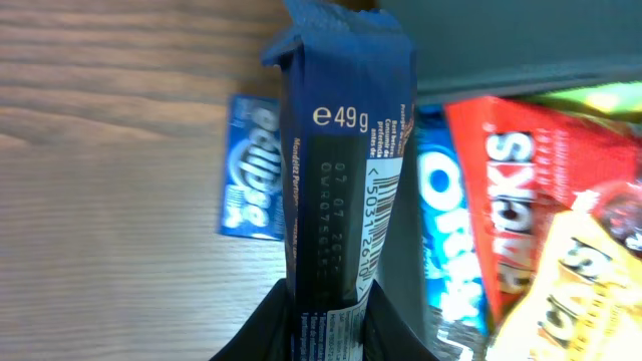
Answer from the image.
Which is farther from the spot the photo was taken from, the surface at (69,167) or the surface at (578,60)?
surface at (69,167)
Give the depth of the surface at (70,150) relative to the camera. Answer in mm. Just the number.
186
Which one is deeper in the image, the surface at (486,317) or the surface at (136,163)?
surface at (136,163)
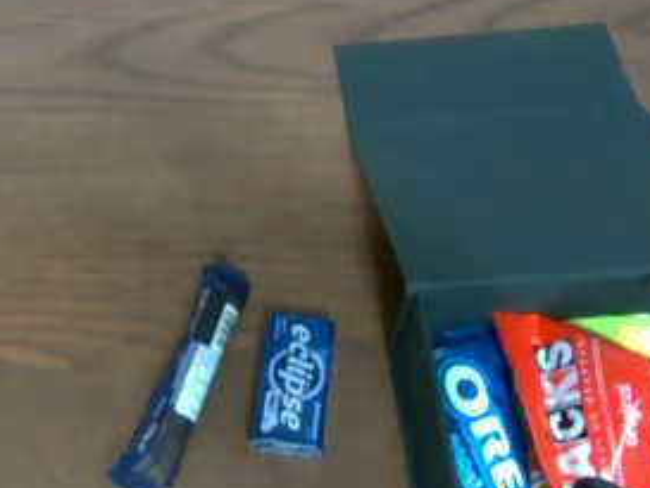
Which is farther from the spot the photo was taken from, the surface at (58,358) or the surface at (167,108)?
surface at (167,108)
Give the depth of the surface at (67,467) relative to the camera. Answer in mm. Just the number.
421
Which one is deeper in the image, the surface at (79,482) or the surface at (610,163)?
surface at (610,163)
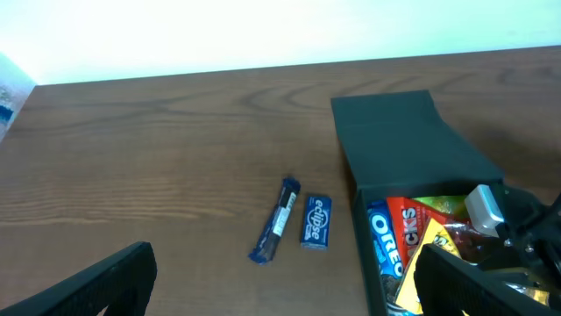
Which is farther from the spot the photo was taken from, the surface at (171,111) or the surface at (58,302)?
surface at (171,111)
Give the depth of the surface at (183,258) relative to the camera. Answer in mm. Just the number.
441
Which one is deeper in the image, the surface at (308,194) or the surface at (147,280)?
surface at (308,194)
